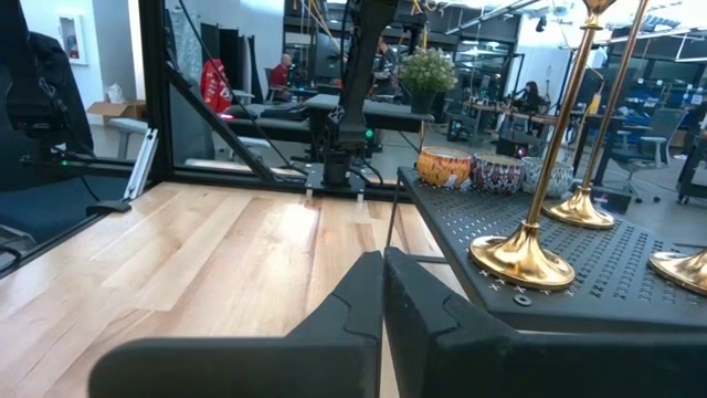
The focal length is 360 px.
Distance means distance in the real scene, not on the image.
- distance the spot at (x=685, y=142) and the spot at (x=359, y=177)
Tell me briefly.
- Looks like 4638 mm.
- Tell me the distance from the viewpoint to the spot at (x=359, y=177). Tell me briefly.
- Close to 807 mm.
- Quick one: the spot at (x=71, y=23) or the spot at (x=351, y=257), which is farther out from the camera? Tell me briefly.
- The spot at (x=71, y=23) is the farther one.
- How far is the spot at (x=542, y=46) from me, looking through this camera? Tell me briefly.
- Looks like 3933 mm.
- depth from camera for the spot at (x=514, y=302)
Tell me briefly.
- Around 200 mm.
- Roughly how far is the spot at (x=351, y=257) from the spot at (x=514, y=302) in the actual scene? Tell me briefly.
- They're about 330 mm apart.
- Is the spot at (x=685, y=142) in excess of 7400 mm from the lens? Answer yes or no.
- No
